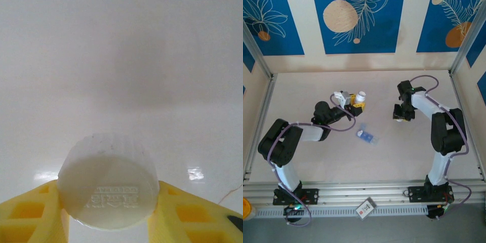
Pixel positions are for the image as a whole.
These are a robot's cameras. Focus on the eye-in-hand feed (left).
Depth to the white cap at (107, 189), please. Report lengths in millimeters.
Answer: 77 millimeters
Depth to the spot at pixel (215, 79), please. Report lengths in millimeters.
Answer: 122 millimeters
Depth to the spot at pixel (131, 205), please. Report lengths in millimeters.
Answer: 79 millimeters
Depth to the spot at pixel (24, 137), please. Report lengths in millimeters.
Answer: 145 millimeters
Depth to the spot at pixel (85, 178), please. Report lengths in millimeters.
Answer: 75 millimeters
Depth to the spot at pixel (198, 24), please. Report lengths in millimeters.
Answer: 113 millimeters
